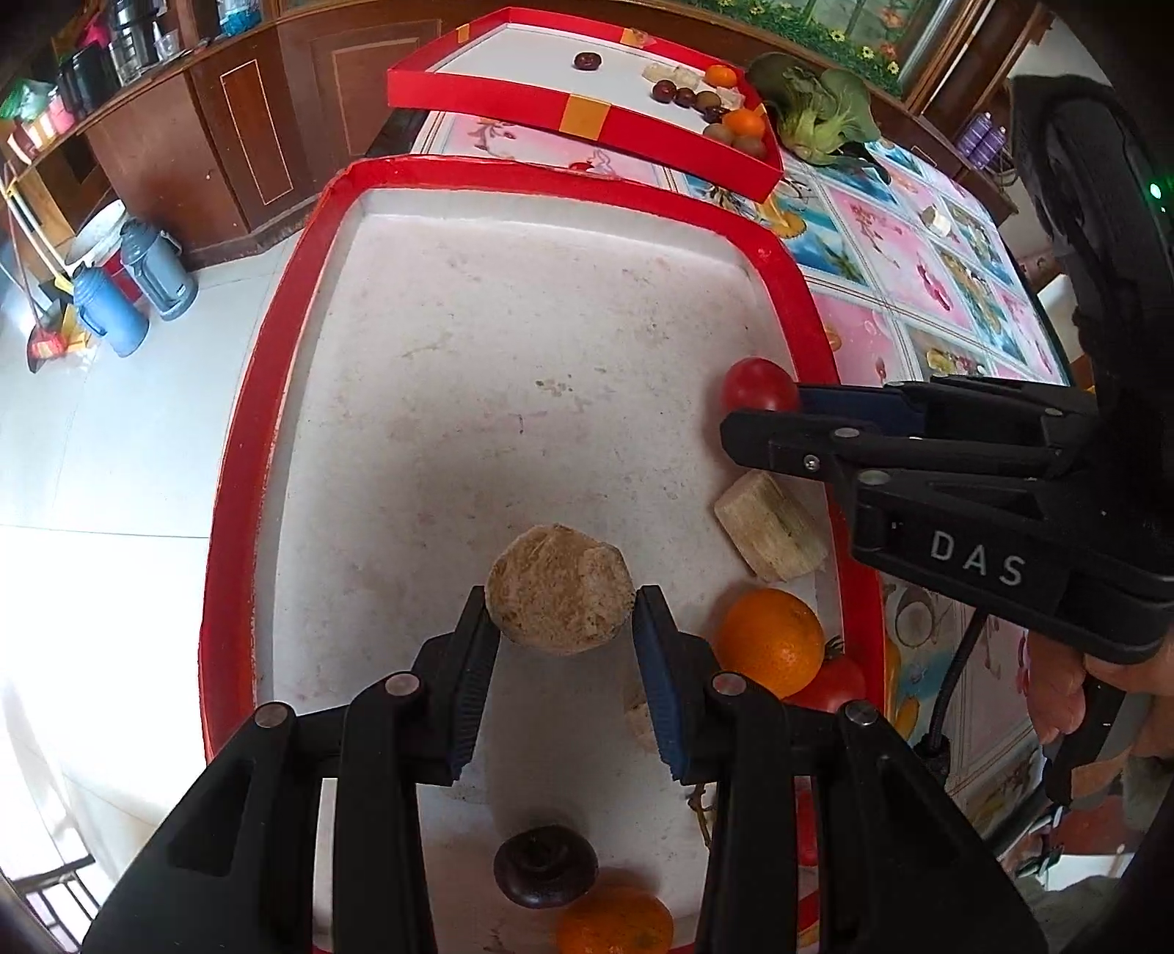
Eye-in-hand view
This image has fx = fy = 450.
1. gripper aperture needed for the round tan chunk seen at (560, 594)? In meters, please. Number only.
0.034
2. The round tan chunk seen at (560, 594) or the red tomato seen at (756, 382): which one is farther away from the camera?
red tomato
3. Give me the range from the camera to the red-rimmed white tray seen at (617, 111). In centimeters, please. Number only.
19.6
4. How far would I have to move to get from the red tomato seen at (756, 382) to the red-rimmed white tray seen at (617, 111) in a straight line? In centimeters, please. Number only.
19.3
